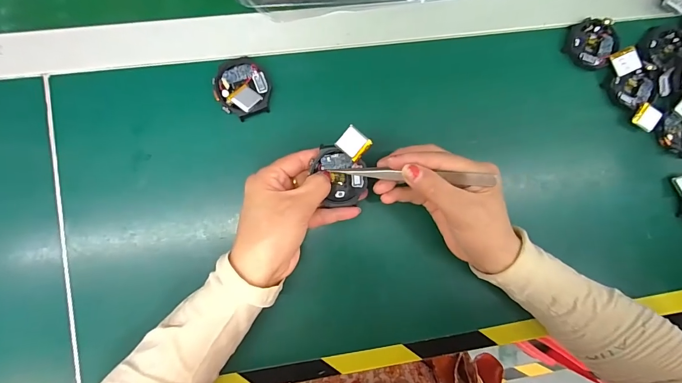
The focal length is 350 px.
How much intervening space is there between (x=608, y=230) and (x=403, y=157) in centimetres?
25.8

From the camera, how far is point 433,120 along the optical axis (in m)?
0.350

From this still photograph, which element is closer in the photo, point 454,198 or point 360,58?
point 454,198

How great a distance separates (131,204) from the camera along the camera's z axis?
31.0cm

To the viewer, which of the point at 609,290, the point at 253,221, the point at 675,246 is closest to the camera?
the point at 253,221

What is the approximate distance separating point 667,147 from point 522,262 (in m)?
0.229

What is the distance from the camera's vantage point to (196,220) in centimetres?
31.6

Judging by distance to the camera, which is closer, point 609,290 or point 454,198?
point 454,198

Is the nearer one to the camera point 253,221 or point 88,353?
point 253,221

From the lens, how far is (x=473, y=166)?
10.35 inches

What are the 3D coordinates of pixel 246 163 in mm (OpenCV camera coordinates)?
(-88, -27, 325)

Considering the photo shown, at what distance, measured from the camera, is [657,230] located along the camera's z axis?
35.0 centimetres

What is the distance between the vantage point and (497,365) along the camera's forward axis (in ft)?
1.582

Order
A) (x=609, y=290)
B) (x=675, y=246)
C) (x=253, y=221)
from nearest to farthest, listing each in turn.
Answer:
(x=253, y=221) < (x=609, y=290) < (x=675, y=246)

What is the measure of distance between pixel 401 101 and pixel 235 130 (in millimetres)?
164

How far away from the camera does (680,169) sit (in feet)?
1.144

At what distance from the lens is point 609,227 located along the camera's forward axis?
0.359 metres

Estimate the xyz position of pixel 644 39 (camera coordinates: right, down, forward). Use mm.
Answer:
(314, -158, 353)

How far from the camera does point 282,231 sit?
25.3cm

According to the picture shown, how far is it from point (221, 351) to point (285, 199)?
0.411 ft

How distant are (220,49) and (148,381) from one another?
0.910 feet

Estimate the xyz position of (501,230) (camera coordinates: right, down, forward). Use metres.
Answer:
(0.124, 0.030, 0.267)

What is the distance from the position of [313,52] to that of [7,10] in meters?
0.293
